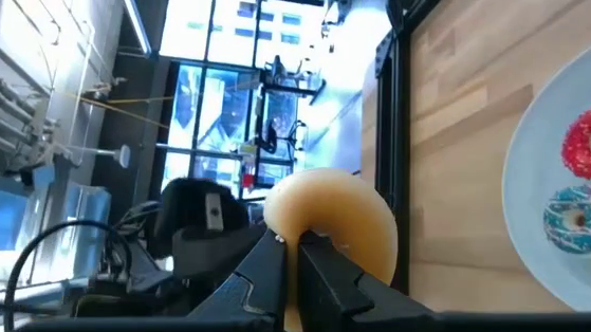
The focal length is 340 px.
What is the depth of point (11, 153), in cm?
257.0
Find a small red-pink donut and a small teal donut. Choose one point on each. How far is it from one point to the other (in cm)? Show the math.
Small red-pink donut: pixel (586, 145), depth ≈ 22.6 cm
Small teal donut: pixel (571, 220), depth ≈ 23.1 cm
Gap in the image plane ≈ 5.1 cm
Depth gap = 23.1 - 22.6 = 0.5 cm
Total distance = √(gap in the image plane² + depth gap²) = √(5.1² + 0.5²) = 5.1 cm
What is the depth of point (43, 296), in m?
2.367
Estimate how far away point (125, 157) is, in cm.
339.0
